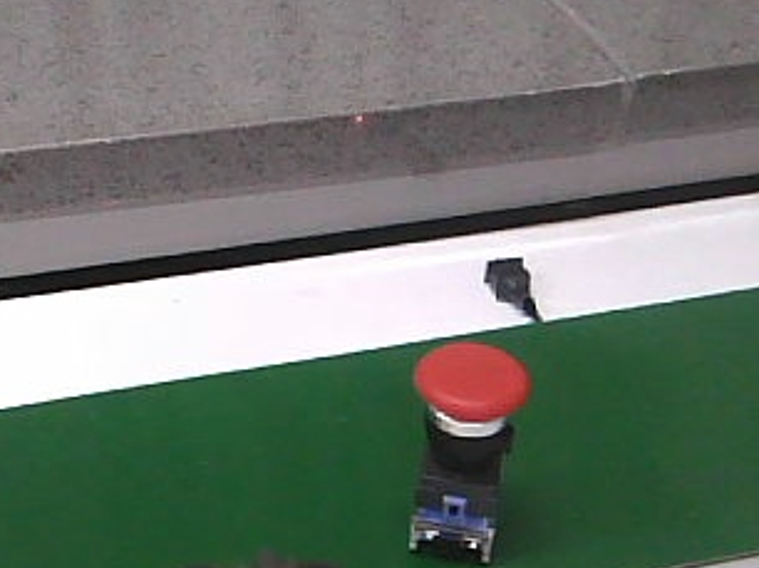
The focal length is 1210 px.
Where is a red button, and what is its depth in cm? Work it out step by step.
Position in the image: (472, 383)
Edge pixels: (415, 381), (532, 381)
Span in pixels = 532 − 415 = 117 px
Real span ≈ 3.9 cm
Depth = focal length × real span ÷ span in pixels = 1210 × 3.9 ÷ 117 = 40.3 cm
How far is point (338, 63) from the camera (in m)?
0.70
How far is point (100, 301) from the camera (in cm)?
69.1
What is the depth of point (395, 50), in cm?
71.9
